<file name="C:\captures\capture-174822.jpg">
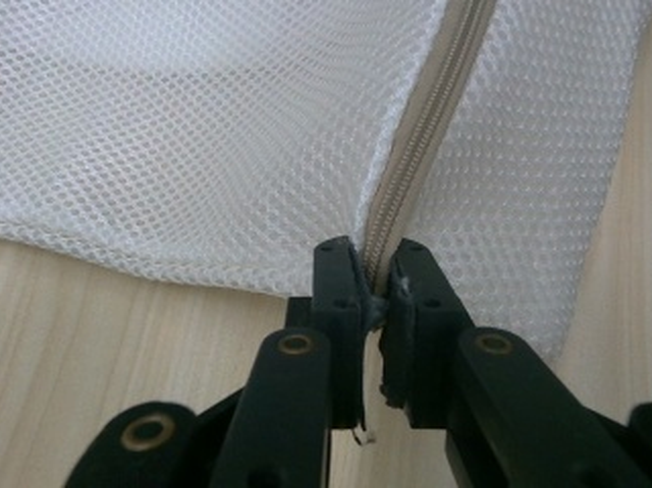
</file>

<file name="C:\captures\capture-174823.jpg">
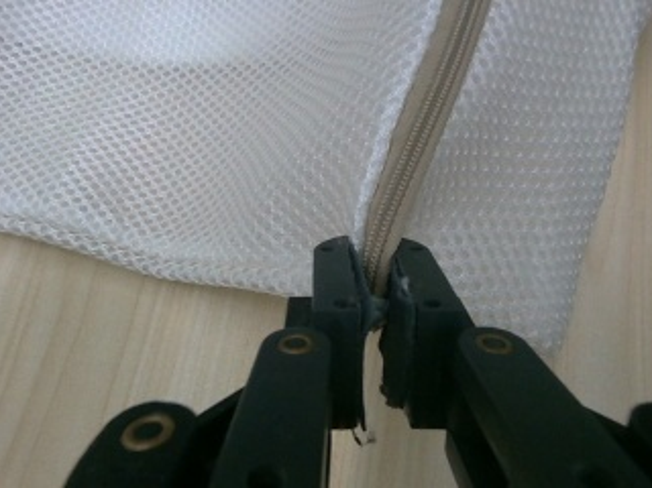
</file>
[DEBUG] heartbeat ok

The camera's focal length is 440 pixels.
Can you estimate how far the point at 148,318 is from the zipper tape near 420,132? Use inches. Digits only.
4.6
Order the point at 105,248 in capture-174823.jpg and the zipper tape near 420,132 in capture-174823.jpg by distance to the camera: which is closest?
zipper tape near 420,132 in capture-174823.jpg
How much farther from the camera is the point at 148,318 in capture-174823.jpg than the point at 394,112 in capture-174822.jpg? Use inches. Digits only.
2.4
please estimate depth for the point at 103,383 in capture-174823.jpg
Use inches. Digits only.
6.0
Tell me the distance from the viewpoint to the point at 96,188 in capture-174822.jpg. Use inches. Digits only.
6.9
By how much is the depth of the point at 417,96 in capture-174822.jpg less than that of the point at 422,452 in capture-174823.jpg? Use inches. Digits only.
1.8
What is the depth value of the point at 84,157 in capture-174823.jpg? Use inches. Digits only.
7.0
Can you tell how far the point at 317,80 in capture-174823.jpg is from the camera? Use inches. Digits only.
6.8
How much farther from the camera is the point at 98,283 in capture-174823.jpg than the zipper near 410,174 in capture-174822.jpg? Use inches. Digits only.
2.7
